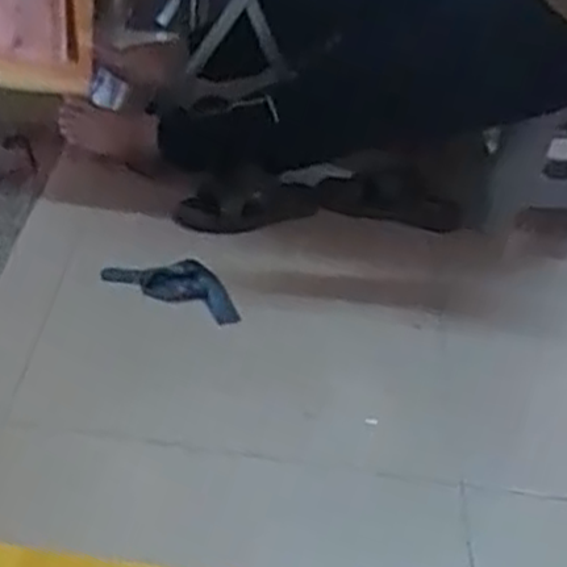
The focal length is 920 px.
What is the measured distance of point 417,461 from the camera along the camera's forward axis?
128.8 centimetres

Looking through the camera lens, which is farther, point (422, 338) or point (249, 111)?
point (249, 111)

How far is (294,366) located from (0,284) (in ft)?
1.747

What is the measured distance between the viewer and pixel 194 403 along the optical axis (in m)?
1.376

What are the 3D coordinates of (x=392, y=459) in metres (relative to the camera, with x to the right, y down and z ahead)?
(0.152, 0.249, 1.295)

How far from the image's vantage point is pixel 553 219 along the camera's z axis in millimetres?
1805

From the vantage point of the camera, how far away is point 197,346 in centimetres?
143.1

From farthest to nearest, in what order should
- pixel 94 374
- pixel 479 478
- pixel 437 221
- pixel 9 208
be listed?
pixel 437 221 → pixel 9 208 → pixel 94 374 → pixel 479 478

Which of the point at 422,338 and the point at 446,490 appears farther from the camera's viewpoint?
the point at 422,338

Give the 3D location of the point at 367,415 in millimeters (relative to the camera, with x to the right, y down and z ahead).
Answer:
(120, 191, 1333)

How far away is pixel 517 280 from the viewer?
1.712 metres

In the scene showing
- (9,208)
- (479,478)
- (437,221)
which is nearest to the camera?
(479,478)

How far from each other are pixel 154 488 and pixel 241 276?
405mm

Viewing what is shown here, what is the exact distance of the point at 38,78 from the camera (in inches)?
77.97

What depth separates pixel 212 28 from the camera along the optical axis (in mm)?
1971

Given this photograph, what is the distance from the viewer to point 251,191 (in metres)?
1.639

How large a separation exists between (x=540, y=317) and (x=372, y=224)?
0.348 m

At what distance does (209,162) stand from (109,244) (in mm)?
272

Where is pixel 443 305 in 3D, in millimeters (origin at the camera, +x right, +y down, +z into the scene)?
(280, 44, 1675)

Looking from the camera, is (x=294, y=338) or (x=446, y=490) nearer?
(x=446, y=490)

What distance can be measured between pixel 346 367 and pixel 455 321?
13.58 inches

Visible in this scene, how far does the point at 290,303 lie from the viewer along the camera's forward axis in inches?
59.16

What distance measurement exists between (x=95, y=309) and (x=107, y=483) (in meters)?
0.299
